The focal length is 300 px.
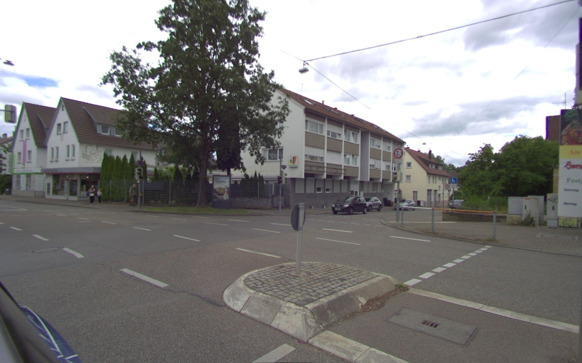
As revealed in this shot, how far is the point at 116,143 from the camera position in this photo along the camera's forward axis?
35601 mm

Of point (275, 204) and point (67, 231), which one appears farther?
point (275, 204)

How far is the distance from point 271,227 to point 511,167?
19063 millimetres

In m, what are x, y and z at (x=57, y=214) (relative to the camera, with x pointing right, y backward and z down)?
(-13.63, -18.02, 2.00)

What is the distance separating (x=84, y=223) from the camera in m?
13.0

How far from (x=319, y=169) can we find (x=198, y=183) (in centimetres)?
1481

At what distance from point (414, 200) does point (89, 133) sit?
2197 inches

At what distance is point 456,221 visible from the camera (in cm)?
1663

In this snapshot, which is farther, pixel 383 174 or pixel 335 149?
pixel 383 174

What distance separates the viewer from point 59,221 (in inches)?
549

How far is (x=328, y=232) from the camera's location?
11.9 meters

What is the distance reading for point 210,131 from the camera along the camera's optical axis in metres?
20.2

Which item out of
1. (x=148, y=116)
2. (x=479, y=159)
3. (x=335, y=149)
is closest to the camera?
(x=148, y=116)

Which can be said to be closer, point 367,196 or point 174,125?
point 174,125

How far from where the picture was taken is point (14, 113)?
17.3 metres

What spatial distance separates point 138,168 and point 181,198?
4.59 meters

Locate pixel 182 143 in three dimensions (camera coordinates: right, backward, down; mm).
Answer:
(-7095, -20727, -2473)

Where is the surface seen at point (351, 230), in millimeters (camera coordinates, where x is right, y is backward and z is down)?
(2761, -12821, 2070)

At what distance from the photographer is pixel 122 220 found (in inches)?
583

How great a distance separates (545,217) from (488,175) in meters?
9.24

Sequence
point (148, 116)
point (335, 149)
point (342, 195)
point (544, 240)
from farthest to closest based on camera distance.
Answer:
point (342, 195)
point (335, 149)
point (148, 116)
point (544, 240)

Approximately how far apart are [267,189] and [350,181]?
14937 mm

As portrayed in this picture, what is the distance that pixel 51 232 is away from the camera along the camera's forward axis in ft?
32.8
